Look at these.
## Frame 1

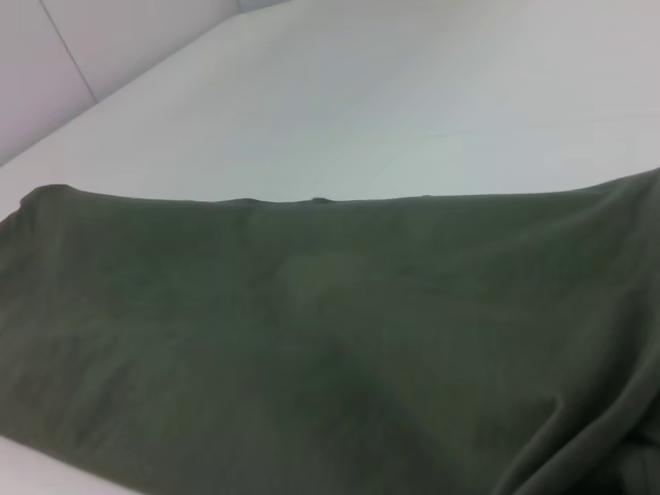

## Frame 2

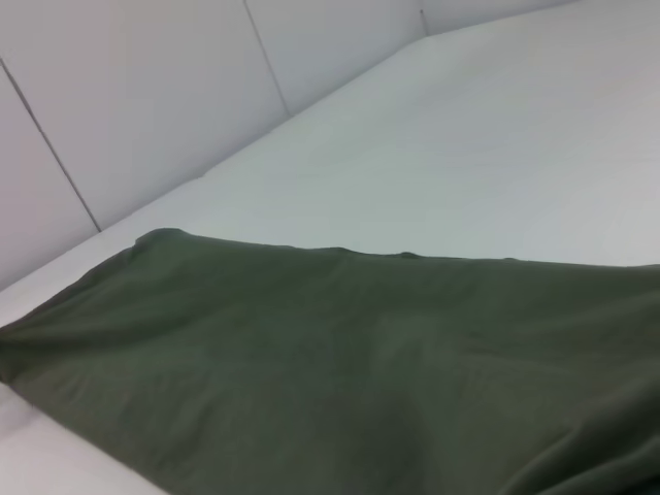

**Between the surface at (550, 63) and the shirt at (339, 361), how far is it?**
57.3 centimeters

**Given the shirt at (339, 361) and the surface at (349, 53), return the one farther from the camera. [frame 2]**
the surface at (349, 53)

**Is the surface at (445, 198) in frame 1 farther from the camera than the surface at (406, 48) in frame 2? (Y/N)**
N

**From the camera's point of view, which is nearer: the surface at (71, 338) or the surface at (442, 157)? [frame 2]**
the surface at (71, 338)

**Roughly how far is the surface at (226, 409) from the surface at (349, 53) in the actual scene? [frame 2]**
94.3 centimeters

